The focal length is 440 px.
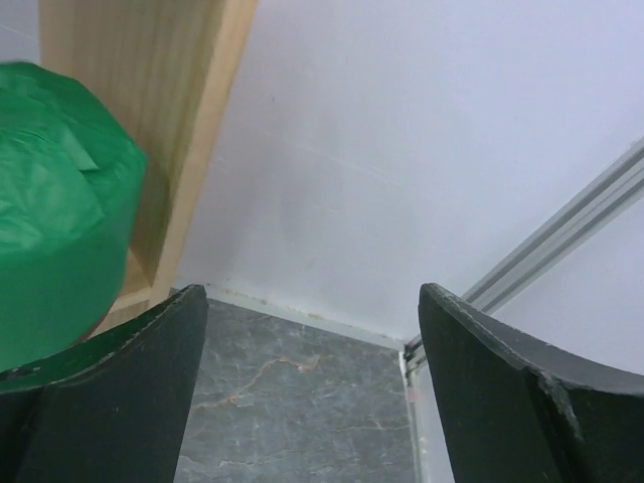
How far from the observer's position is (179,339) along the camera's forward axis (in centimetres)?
11.8

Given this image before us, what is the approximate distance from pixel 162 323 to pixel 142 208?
0.171 metres

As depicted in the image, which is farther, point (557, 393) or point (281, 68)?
point (281, 68)

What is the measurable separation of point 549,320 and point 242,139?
36.5 cm

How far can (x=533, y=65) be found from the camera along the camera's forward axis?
0.360 m

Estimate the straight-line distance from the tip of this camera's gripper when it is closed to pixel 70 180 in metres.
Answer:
0.098

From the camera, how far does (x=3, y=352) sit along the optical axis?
7.08 inches

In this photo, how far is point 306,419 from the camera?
49.4cm

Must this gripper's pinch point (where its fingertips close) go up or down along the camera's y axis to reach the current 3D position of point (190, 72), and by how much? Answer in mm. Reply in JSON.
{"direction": "up", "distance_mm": 90}

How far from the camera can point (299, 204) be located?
47.3 centimetres

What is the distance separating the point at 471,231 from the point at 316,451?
0.978 ft

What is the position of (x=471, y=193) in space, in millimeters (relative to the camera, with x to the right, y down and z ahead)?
(155, -50, 453)

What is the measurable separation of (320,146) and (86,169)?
0.910 ft

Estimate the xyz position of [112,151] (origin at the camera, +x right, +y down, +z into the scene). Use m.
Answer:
(-0.088, -0.038, 0.180)

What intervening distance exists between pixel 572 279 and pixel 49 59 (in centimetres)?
50.2

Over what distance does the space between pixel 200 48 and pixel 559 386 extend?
6.72 inches

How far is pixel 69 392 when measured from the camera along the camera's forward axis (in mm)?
67

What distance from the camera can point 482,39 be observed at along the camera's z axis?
347mm

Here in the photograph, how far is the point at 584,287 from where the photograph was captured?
0.429 metres

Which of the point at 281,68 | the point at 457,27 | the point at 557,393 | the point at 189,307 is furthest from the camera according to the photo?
the point at 281,68

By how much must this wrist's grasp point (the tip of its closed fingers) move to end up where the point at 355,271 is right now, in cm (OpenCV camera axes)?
(4.5, 1.9, 39.4)

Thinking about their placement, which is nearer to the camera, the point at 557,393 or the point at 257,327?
the point at 557,393

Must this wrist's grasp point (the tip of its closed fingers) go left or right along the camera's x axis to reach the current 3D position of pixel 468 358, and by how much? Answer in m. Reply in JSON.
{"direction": "right", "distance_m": 0.037}

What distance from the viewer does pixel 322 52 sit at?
0.358 meters

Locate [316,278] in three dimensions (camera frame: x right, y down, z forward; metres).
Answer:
(-0.007, 0.047, 0.554)

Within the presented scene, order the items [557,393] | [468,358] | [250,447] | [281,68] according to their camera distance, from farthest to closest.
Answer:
[250,447] → [281,68] → [468,358] → [557,393]

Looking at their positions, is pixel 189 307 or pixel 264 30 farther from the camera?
pixel 264 30
